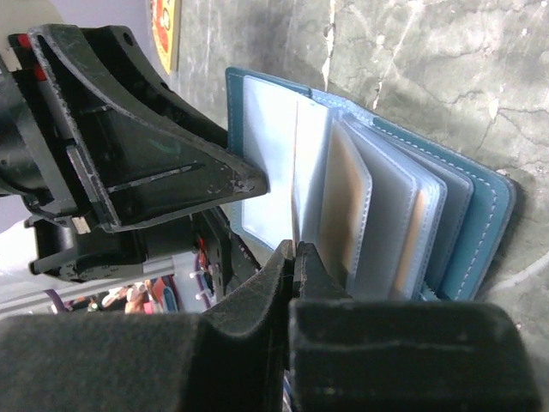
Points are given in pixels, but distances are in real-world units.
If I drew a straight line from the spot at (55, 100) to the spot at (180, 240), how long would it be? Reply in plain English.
It comes to 242 mm.
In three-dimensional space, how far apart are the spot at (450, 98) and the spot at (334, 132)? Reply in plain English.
approx 49 mm
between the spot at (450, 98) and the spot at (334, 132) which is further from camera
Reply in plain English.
The spot at (334, 132), I'd say.
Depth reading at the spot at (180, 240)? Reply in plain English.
That's 410 mm.
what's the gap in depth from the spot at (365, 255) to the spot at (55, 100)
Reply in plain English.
53 mm farther.
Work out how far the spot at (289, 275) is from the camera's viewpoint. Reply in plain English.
111 mm or so.
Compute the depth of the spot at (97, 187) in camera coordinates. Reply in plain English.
Somewhere near 195 mm.
